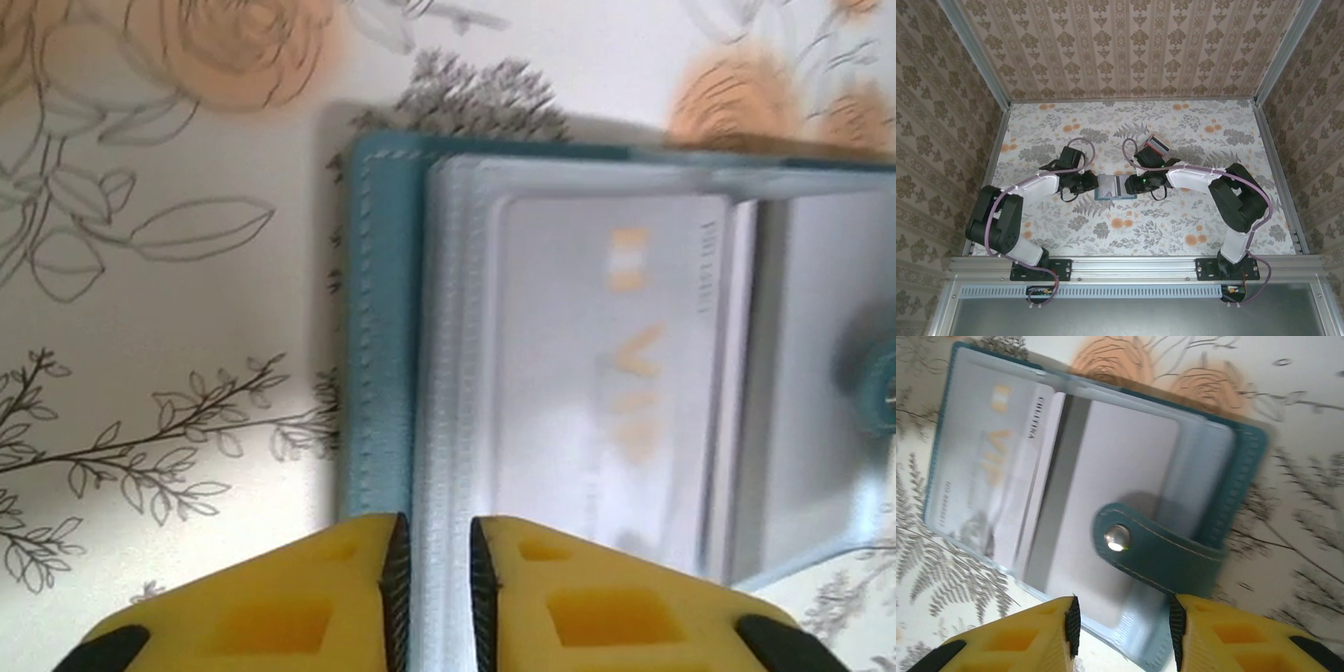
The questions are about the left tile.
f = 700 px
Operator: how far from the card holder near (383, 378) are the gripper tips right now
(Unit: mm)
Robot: 30
